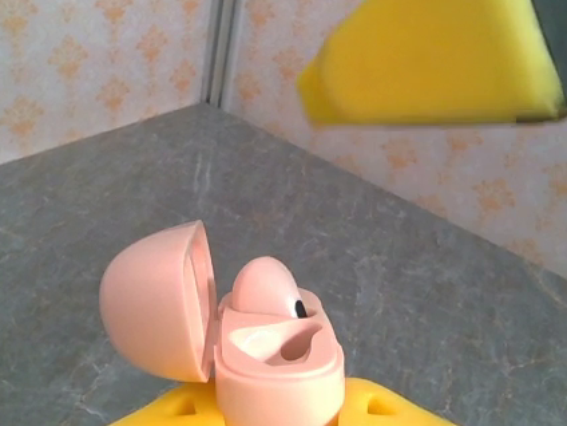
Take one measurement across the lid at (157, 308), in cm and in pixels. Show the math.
Physical size ~ 2.2 cm
Endpoints: (157, 232), (157, 375)
Apparent size = 375 - 232 = 143 px
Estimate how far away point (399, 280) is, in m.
0.57
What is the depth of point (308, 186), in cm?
70.1
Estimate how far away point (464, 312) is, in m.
0.55
